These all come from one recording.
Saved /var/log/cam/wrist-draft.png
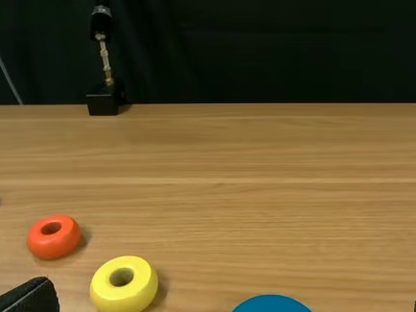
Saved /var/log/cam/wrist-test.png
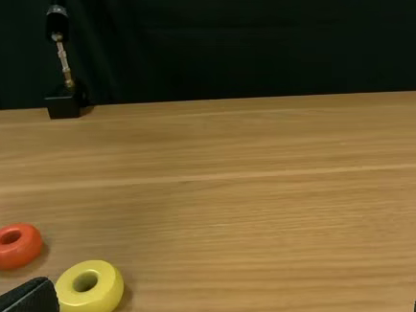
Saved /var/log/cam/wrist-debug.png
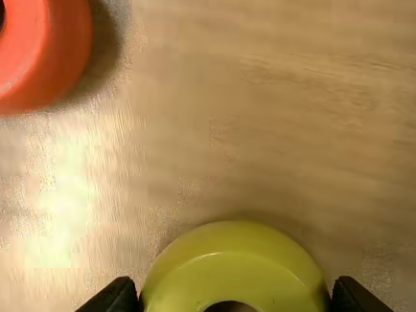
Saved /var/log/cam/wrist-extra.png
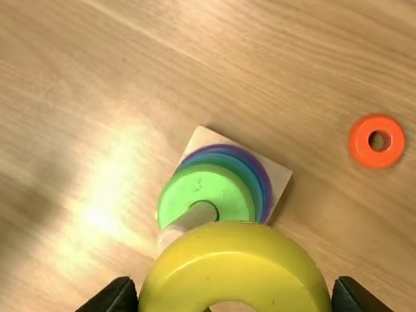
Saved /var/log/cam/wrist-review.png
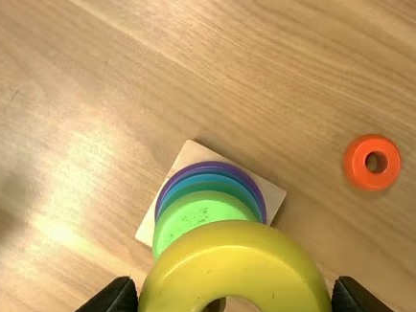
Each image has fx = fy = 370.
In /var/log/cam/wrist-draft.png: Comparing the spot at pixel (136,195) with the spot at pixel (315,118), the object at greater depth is the spot at pixel (315,118).
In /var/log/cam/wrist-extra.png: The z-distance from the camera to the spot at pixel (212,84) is 32 cm.
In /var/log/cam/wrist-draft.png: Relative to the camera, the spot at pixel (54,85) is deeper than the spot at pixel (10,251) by 41 cm.
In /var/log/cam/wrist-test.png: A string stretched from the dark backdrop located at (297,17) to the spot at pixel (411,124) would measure 29 cm.
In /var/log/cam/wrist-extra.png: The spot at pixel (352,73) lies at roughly 30 cm from the camera.
